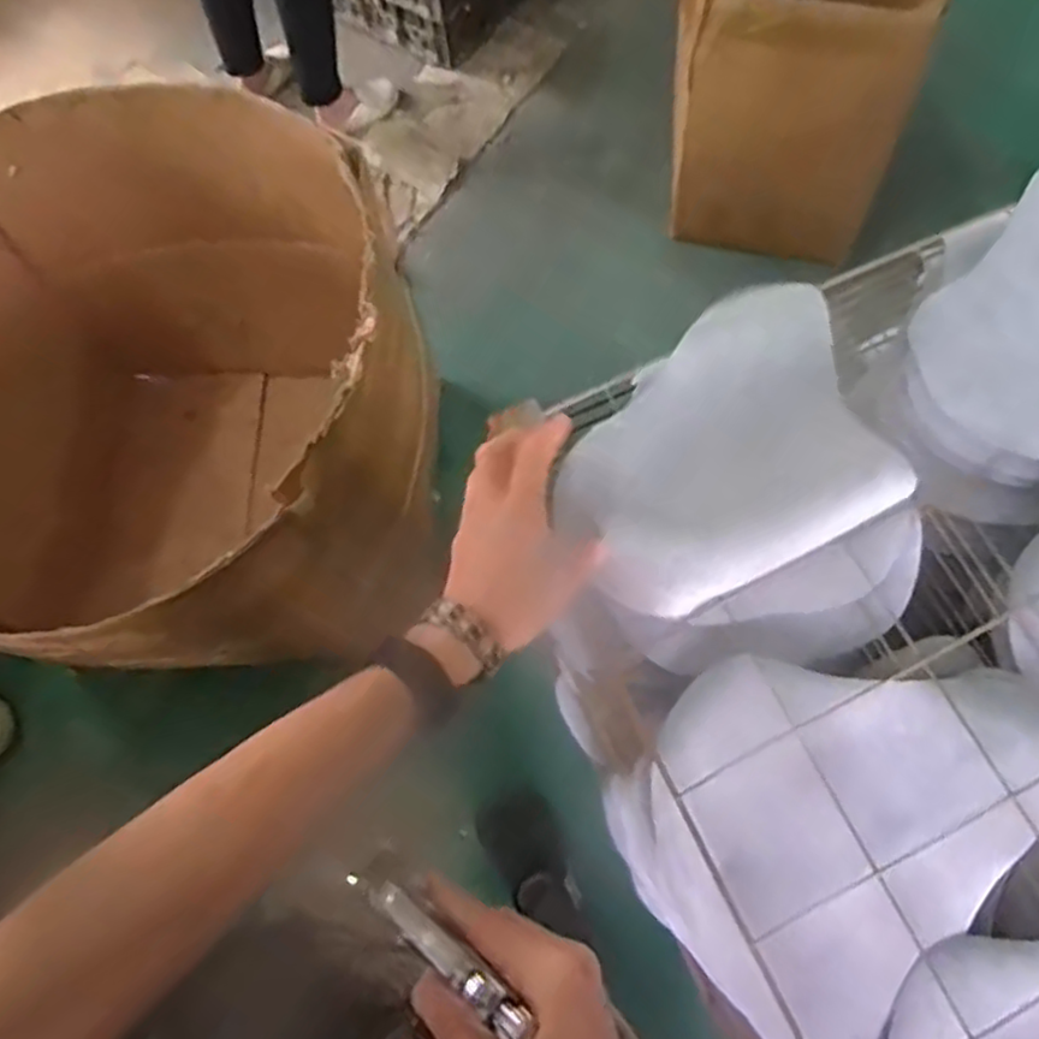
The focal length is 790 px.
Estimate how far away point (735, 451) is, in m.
0.55
